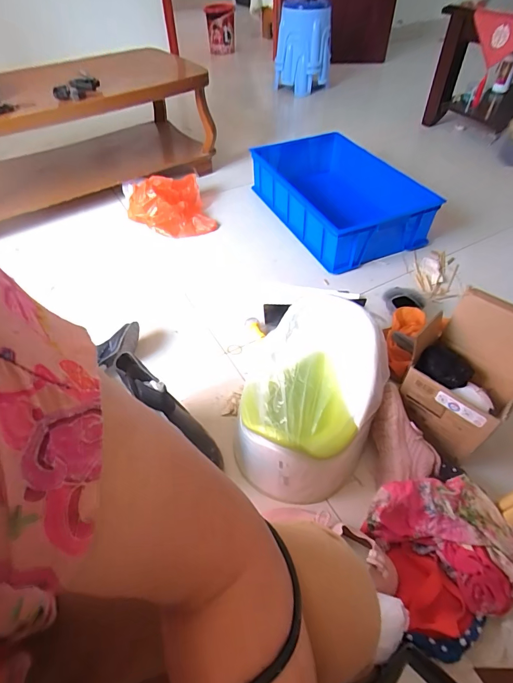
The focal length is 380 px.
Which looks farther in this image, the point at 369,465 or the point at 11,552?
the point at 369,465

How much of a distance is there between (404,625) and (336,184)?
1.521 m

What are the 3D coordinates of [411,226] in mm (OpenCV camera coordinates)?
(512, -380, 1240)

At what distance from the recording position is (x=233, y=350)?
1.021 meters

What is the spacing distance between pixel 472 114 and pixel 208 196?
1.598m

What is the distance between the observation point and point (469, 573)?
617 mm

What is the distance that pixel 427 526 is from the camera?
65.8 centimetres

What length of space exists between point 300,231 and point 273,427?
897 mm

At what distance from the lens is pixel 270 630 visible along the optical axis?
0.188 m

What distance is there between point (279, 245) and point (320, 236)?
0.586 ft

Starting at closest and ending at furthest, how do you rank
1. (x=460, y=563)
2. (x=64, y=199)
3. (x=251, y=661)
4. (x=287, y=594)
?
(x=251, y=661) < (x=287, y=594) < (x=460, y=563) < (x=64, y=199)

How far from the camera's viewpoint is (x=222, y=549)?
0.191 metres

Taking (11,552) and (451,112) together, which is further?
(451,112)

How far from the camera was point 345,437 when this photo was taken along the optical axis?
2.208 ft

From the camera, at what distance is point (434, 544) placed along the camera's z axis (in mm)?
660

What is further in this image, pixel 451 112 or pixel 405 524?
pixel 451 112

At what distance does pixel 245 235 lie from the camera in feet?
4.617

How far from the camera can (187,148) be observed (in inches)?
66.66

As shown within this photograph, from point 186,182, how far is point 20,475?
1552mm

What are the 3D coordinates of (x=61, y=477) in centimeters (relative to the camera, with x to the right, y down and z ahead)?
(-6.6, 4.6, 12.7)

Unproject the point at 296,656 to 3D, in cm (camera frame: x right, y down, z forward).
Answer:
(2.0, 16.1, 19.3)

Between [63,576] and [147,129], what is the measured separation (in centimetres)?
212.3

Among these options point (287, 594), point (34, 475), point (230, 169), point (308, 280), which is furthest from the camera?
point (230, 169)
